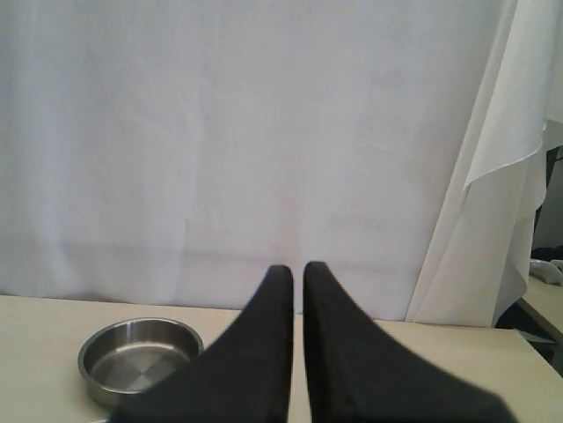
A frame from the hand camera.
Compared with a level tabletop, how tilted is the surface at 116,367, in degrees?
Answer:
About 3°
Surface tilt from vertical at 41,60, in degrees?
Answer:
About 2°
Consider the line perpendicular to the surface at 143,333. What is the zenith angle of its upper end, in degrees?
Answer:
About 72°
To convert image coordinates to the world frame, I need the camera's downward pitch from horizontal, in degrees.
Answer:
About 17°
